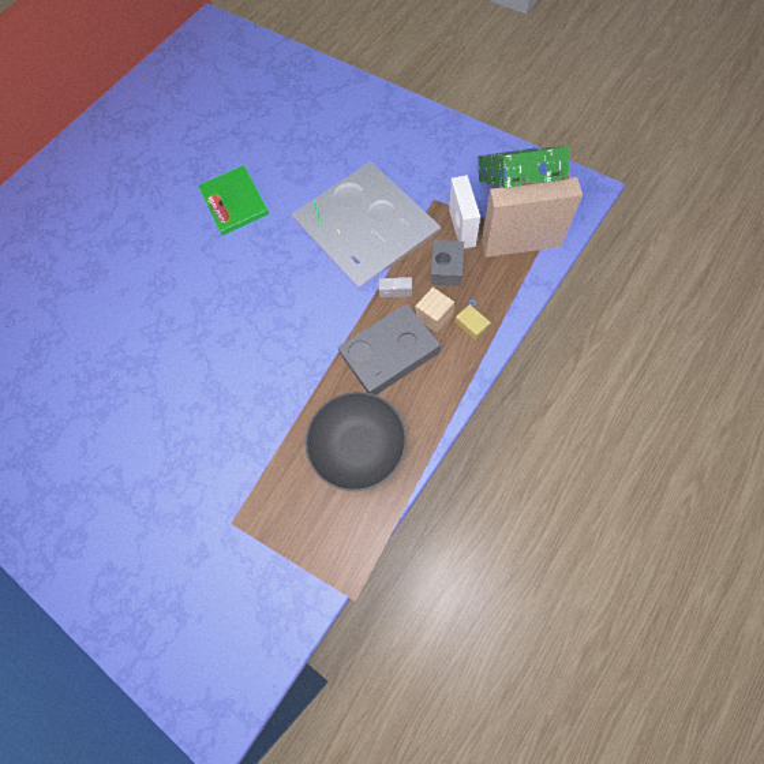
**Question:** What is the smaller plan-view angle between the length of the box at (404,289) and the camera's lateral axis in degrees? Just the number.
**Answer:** 0

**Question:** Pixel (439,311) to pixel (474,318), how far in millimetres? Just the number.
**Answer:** 58

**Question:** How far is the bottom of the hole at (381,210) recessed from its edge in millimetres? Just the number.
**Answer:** 8

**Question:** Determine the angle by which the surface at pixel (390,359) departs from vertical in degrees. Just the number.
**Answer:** 90

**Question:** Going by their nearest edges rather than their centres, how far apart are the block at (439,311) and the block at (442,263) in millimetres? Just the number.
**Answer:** 30

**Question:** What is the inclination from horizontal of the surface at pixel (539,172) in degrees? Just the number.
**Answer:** 46

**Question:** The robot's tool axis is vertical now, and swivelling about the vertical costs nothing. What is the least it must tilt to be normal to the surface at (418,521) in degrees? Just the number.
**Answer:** 0

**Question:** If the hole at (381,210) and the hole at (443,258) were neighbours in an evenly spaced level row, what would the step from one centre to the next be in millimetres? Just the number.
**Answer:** 156

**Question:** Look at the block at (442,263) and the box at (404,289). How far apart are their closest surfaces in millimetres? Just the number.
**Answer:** 30

